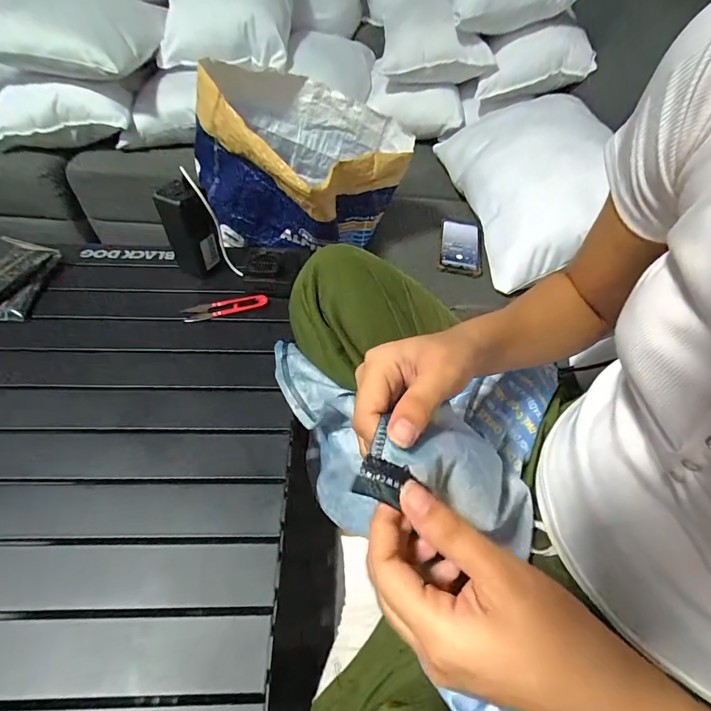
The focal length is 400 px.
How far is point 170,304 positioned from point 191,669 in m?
0.44

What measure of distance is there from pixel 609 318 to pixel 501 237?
38.0 centimetres

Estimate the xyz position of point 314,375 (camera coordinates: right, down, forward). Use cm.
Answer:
(-4.5, 2.1, 42.9)

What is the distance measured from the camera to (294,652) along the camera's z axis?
63.0 cm

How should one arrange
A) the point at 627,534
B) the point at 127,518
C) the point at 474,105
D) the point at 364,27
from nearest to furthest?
the point at 627,534 → the point at 127,518 → the point at 474,105 → the point at 364,27

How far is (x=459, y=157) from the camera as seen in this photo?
2.756 ft

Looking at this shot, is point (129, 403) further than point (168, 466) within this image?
Yes

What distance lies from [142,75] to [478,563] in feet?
3.69

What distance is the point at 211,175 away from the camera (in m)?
0.64

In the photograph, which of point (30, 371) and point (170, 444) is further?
point (30, 371)

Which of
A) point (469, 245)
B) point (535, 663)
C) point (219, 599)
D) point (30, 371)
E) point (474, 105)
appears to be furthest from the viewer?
point (474, 105)

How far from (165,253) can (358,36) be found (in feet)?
3.31

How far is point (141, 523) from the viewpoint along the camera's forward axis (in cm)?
39.8

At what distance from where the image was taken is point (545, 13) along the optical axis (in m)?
0.83

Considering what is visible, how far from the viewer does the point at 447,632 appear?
16.2cm

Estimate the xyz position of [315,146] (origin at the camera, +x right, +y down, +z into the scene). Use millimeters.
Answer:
(-75, -386, 729)

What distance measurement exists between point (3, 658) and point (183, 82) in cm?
106.1

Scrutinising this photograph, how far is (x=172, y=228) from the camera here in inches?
22.34

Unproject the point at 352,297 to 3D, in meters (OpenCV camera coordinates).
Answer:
(-0.003, -0.063, 0.432)

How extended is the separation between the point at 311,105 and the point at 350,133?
79mm

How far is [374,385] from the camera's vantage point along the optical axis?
22.7cm

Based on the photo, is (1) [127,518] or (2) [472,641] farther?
(1) [127,518]

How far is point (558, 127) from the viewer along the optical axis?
712 mm
